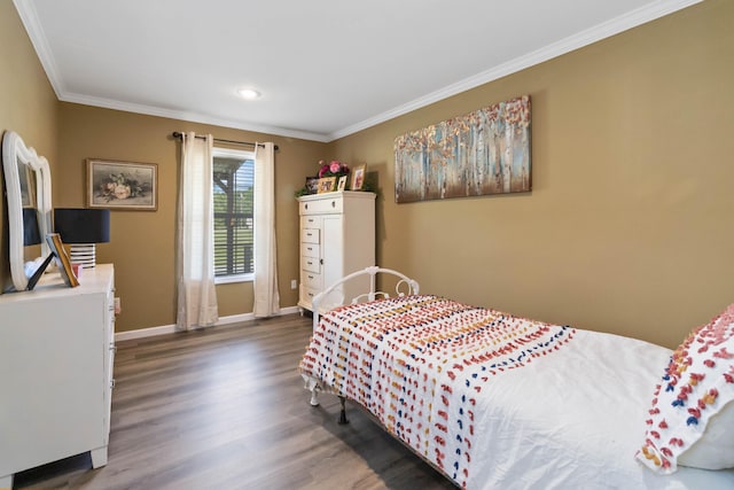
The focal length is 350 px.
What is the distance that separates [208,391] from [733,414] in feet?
9.28

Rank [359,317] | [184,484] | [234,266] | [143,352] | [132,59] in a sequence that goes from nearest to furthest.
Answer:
[184,484] → [359,317] → [132,59] → [143,352] → [234,266]

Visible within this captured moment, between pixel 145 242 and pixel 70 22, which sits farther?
pixel 145 242

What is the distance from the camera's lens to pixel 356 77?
304 centimetres

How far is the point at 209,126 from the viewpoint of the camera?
416cm

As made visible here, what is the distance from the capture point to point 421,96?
3.48 metres

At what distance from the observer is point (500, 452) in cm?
122

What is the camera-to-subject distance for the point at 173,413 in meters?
2.34

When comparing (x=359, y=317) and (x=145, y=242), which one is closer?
(x=359, y=317)

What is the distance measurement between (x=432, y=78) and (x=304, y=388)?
109 inches

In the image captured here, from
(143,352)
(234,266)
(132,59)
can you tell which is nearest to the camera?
(132,59)

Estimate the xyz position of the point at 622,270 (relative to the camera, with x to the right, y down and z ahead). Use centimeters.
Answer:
(161, 16, 222)

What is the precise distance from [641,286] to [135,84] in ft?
13.9

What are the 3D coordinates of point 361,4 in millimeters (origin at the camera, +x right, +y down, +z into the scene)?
(-30, -1392, 2035)

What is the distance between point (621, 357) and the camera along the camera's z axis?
160cm

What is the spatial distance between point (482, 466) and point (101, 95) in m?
4.36

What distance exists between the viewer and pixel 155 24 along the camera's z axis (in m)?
2.22

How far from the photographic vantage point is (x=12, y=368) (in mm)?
1631

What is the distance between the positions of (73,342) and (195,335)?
7.41 ft

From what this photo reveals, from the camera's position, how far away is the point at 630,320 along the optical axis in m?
2.19

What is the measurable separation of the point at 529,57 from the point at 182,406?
354 centimetres

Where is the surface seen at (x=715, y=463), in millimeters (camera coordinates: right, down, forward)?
(865, 541, 875)
